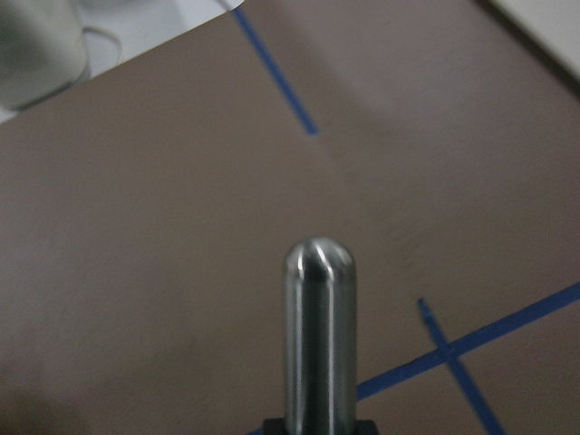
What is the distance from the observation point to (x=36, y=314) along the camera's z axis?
36.4cm

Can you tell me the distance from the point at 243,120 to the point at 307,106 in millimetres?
65

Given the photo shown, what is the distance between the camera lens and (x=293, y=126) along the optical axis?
39.8 cm

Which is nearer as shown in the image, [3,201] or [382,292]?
[382,292]

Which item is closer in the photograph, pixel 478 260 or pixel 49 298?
pixel 478 260

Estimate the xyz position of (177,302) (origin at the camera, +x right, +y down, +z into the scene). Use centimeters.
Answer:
(-9.1, 6.6, 34.0)

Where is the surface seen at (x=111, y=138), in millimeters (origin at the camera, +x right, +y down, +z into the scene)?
(-189, -86, 443)

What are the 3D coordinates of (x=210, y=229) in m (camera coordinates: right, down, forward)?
(-0.069, 0.008, 0.367)

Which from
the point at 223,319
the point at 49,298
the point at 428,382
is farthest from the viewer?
the point at 49,298

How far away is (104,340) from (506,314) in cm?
30.2

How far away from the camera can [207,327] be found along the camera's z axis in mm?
325

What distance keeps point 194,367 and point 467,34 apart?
0.386 metres

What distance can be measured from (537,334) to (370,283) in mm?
115

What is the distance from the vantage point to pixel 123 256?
37.4 centimetres

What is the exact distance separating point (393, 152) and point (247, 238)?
145 mm

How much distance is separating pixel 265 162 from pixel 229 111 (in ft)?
0.258

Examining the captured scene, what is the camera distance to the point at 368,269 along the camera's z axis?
0.318 metres

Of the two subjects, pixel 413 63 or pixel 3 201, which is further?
pixel 3 201

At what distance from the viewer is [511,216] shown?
0.314 metres

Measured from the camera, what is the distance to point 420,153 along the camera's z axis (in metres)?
0.356

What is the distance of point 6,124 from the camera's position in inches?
19.29

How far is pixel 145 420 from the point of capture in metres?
0.306

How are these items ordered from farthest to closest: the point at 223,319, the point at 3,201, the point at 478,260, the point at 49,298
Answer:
1. the point at 3,201
2. the point at 49,298
3. the point at 223,319
4. the point at 478,260
